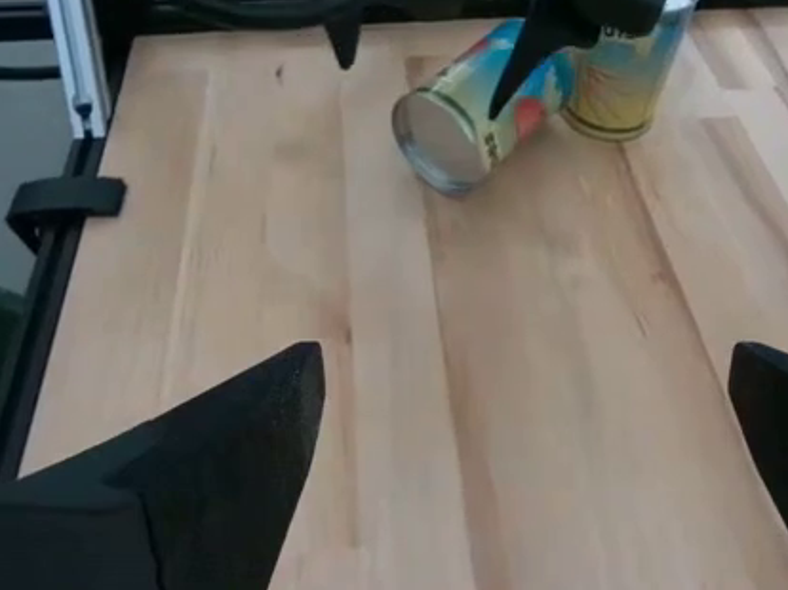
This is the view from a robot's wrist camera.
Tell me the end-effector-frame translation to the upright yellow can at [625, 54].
7.4 cm right / 4.1 cm up / 28.9 cm forward
